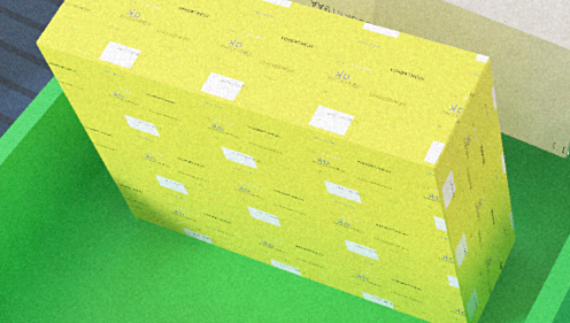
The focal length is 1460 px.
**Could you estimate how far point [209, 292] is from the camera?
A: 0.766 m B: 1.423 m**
A: 0.766 m

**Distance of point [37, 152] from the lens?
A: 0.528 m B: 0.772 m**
B: 0.772 m

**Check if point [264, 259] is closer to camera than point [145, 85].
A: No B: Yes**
A: No

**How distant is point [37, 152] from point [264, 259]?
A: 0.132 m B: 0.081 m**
A: 0.132 m

